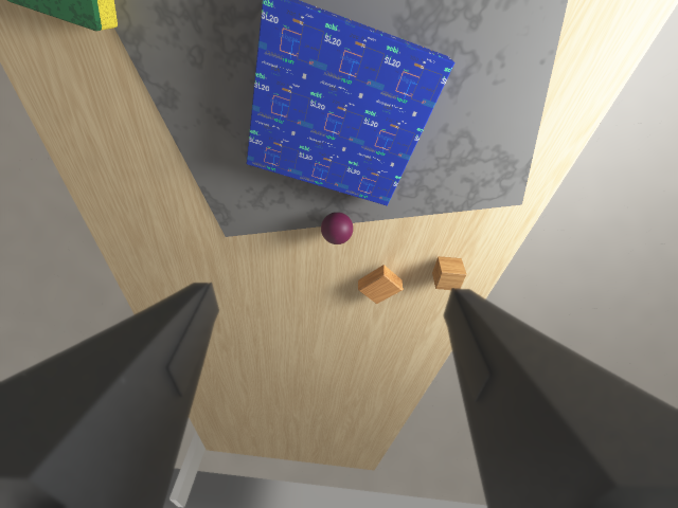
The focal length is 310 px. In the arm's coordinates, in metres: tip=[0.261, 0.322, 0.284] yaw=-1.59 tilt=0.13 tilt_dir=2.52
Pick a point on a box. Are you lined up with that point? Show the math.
Box: at (339, 100)
Where the gripper would land: (357, 89)
Error right in the picture: about -0.015 m
Error up in the picture: about -0.009 m
Picture right, in the arm's axes = (cos(yaw), sin(yaw)) = (cos(-1.59), sin(-1.59)) = (-0.019, -1.000)
Picture up, in the arm's axes = (-sin(yaw), cos(yaw)) = (1.000, -0.019)
Move = error right * picture right + error up * picture up = -0.015 * (-0.019, -1.000) + (-0.009) * (1.000, -0.019) = (-0.009, 0.015) m
Target = tip + move = (0.261, 0.322) + (-0.009, 0.015) = (0.252, 0.337) m
Distance to move = sqrt((-0.009)^2 + 0.015^2) = 0.017 m
Lined up (within 0.02 m)? 0.017 < 0.02, so yes
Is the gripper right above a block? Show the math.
Block: at (448, 273)
Where the gripper would land: (357, 89)
Error right in the picture: about 0.133 m
Error up in the picture: about -0.210 m
Picture right, in the arm's axes = (cos(yaw), sin(yaw)) = (cos(-1.59), sin(-1.59)) = (-0.019, -1.000)
Picture up, in the arm's axes = (-sin(yaw), cos(yaw)) = (1.000, -0.019)
Move = error right * picture right + error up * picture up = 0.133 * (-0.019, -1.000) + (-0.210) * (1.000, -0.019) = (-0.213, -0.129) m
Target = tip + move = (0.261, 0.322) + (-0.213, -0.129) = (0.048, 0.193) m
Distance to move = sqrt((-0.213)^2 + (-0.129)^2) = 0.249 m
Lined up (within 0.02 m)? 0.249 >= 0.02, so no
